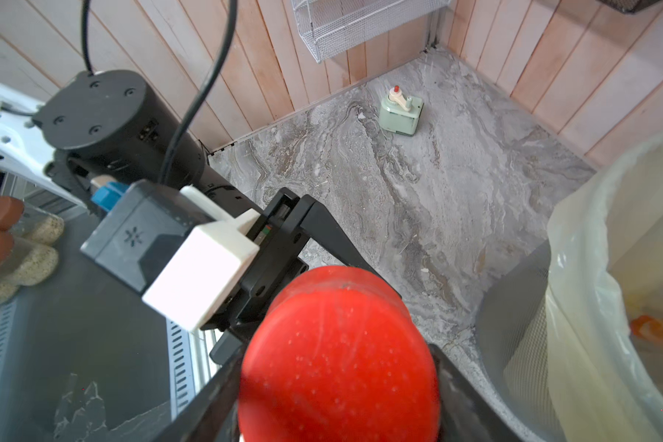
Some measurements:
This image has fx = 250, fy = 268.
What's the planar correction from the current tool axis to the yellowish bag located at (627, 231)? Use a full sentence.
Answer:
Aligning the claw with the yellowish bag located at (627, 231) in the gripper's own frame takes 10.2 inches to the right and 0.9 inches down.
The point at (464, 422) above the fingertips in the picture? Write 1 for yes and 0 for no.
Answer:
0.
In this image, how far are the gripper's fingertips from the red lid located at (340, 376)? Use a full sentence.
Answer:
The Euclidean distance from the gripper fingertips to the red lid located at (340, 376) is 0.9 inches.
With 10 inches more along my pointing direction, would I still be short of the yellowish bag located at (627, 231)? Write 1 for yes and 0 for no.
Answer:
0
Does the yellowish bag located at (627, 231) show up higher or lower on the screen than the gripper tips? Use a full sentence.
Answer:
In the picture, the yellowish bag located at (627, 231) appears higher than the gripper tips.
